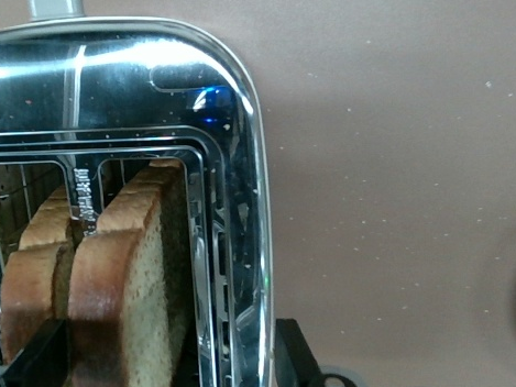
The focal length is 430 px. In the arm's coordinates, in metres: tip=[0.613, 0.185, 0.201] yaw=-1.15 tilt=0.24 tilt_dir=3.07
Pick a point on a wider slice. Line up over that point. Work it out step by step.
Wider slice: pixel (140, 277)
Spot straight below the gripper: (188, 270)
Error right in the image ≈ -0.013 m
Error up in the image ≈ 0.020 m
Image right, in the arm's axes = (cos(yaw), sin(yaw)) = (cos(-1.15), sin(-1.15)) = (0.408, -0.913)
Image up, in the arm's axes = (-sin(yaw), cos(yaw)) = (0.913, 0.408)
Move = error right × image right + error up × image up = -0.013 × (0.408, -0.913) + 0.020 × (0.913, 0.408) = (0.013, 0.020) m
Goal = tip + move = (0.613, 0.185) + (0.013, 0.020) = (0.626, 0.205) m
Length of the move = √(0.013² + 0.020²) = 0.024 m
Lined up before the move (within 0.02 m)? 0.024 ≥ 0.02, so no
